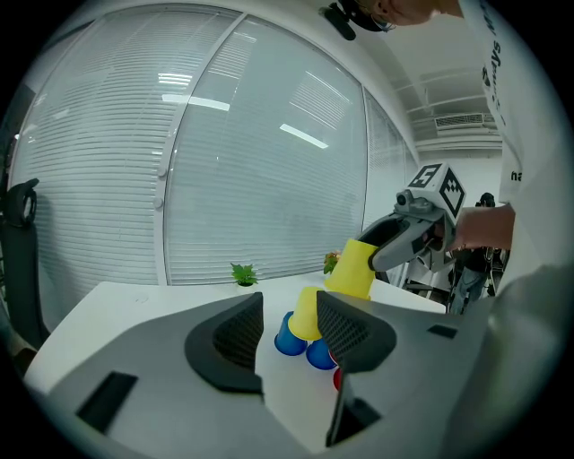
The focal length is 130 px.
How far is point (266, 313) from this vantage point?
350 mm

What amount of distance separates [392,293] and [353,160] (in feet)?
2.55

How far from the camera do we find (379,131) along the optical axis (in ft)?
2.94

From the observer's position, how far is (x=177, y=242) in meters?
0.38

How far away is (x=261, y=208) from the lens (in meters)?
0.52

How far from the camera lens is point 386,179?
992mm

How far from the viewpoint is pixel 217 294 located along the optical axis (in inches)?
15.19

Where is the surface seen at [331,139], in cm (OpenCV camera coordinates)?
(24.3, -49.4, 64.7)

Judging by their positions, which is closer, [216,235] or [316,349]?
[316,349]

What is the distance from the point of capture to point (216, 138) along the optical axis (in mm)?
394

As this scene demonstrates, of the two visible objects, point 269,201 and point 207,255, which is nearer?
point 207,255

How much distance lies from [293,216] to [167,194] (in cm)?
48.5

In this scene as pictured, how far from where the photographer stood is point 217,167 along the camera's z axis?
1.364 ft

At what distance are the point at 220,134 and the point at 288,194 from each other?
0.35 meters

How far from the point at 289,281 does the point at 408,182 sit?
1.96 m

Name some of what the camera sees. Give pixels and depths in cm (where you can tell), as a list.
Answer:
- cups (305, 318): 19.6 cm
- glass wall (268, 178)

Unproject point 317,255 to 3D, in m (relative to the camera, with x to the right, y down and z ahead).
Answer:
(0.156, 0.138, 0.694)

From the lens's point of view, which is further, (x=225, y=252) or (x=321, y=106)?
(x=321, y=106)
